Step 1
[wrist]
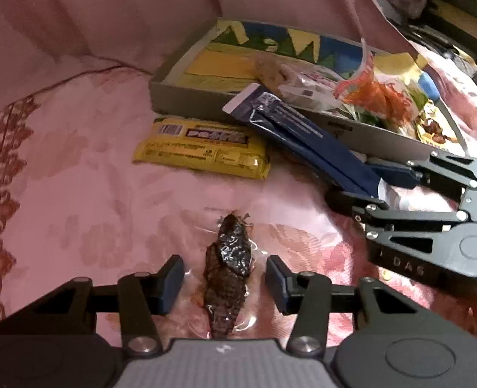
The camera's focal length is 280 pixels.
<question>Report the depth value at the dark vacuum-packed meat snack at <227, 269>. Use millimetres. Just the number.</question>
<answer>145</answer>
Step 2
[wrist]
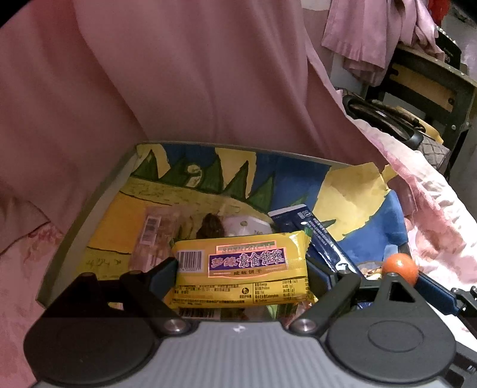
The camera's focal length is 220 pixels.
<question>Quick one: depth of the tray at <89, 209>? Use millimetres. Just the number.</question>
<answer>214</answer>
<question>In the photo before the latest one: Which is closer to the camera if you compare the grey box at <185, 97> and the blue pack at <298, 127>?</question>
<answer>blue pack</answer>
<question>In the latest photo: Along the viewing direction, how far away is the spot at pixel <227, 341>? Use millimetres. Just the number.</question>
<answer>55</answer>
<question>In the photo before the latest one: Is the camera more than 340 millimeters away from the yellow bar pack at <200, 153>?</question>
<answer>nope</answer>
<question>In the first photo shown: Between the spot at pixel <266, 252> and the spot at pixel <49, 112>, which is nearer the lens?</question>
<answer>spot at pixel <266, 252></answer>
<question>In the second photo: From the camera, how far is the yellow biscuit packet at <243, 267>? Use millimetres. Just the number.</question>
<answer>134</answer>
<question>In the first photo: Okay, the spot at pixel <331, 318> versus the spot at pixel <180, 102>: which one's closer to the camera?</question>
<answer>spot at pixel <331, 318></answer>
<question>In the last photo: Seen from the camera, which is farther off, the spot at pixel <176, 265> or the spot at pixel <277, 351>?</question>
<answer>spot at pixel <176, 265></answer>
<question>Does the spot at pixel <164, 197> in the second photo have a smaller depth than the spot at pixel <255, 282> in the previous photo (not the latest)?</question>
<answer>nope</answer>
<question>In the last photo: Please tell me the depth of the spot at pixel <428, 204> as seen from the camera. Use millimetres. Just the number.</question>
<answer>221</answer>
